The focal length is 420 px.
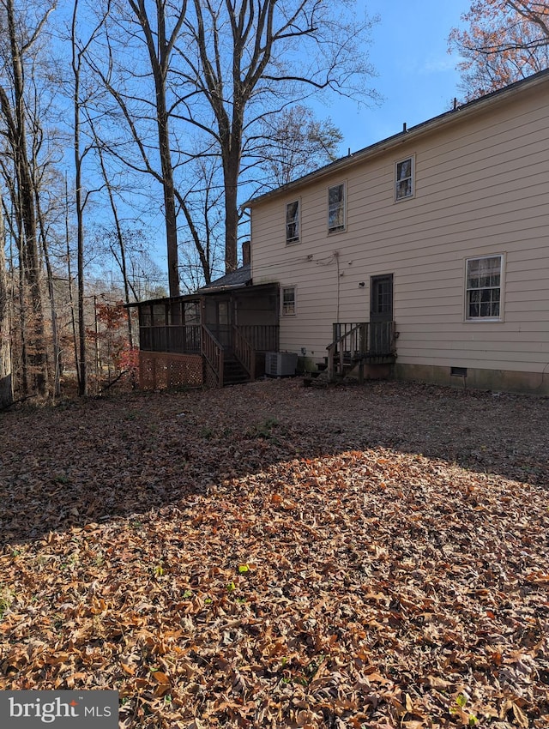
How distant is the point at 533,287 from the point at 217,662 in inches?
348

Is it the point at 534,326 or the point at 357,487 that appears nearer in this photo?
the point at 357,487

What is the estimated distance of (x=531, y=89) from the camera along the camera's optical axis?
26.3 ft

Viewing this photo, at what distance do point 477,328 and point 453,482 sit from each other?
6.21 metres

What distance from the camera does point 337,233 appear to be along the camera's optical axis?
1262 cm

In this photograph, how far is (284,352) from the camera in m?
13.6

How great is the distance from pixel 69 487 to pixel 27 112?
1562cm

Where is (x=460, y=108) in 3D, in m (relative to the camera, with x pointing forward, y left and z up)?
(9.04, -3.97, 5.47)

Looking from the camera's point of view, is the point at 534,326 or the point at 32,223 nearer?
the point at 534,326

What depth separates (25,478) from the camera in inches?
187

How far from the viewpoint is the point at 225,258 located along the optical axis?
24547mm

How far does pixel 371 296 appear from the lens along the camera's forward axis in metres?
11.8

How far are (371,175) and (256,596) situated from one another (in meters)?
11.4

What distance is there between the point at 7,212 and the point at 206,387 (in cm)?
1062

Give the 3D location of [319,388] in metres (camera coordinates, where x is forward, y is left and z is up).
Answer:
(10.64, -1.13, -0.59)

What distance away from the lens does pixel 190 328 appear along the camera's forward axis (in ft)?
47.0

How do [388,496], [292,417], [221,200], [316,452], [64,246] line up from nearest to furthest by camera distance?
[388,496] < [316,452] < [292,417] < [64,246] < [221,200]

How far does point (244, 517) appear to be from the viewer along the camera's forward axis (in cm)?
363

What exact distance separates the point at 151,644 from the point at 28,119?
58.6 ft

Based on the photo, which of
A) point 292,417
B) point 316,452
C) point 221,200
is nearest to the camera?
point 316,452

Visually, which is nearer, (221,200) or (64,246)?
(64,246)

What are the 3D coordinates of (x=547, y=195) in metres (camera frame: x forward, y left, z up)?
(8.09, -5.22, 3.24)

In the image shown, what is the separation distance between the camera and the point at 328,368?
1057 centimetres
